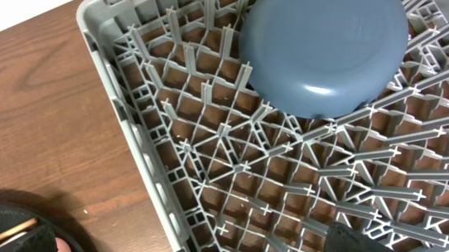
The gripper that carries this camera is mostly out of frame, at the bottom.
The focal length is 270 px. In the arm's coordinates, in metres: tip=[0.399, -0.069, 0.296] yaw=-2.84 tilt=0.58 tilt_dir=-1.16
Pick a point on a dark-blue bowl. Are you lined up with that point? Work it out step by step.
Dark-blue bowl: pixel (323, 50)
Where the gripper would land: (202, 201)
Error right in the picture ≈ 0.140 m
Error up in the picture ≈ 0.178 m
Picture right, in the arm's axes = (cos(yaw), sin(yaw)) = (cos(-2.84), sin(-2.84)) = (-0.955, -0.297)
Picture up, in the arm's axes = (-sin(yaw), cos(yaw)) = (0.297, -0.955)
Move = error right · picture right + error up · picture up = 0.140 · (-0.955, -0.297) + 0.178 · (0.297, -0.955) = (-0.081, -0.212) m
Target = tip + move = (0.399, -0.069) + (-0.081, -0.212) = (0.318, -0.281) m
Distance to move = √((-0.081)² + (-0.212)²) = 0.227 m
Lined up (within 0.02 m)? 0.227 ≥ 0.02, so no
